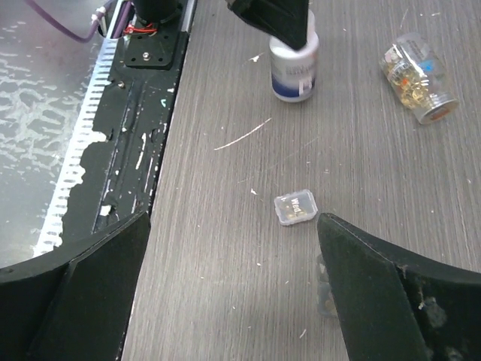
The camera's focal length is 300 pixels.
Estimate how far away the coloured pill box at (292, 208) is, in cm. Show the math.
True span ≈ 4.1 cm
Edge pixels: (276, 213), (315, 202)
Span in the image = √((315 − 276)² + (213 − 202)²) = 41 px
Depth = focal length × true span ÷ span in the image = 300 × 4.1 ÷ 41 = 30.0 cm
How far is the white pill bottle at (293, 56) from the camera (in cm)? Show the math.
True span ≈ 4.7 cm
Edge pixels: (270, 58), (316, 55)
Span in the image = √((316 − 270)² + (58 − 55)²) = 46 px
Depth = focal length × true span ÷ span in the image = 300 × 4.7 ÷ 46 = 30.7 cm
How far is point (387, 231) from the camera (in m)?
0.303
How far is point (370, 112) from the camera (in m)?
0.351
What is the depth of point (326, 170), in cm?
33.3
